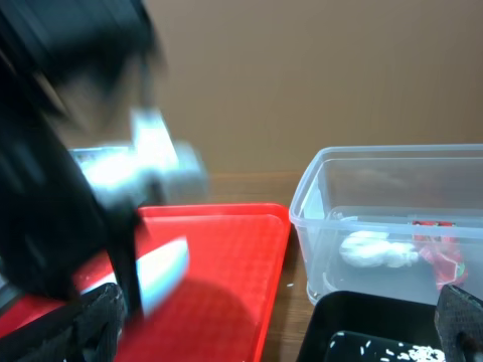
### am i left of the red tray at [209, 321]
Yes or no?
no

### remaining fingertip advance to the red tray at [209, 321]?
Still 16cm.

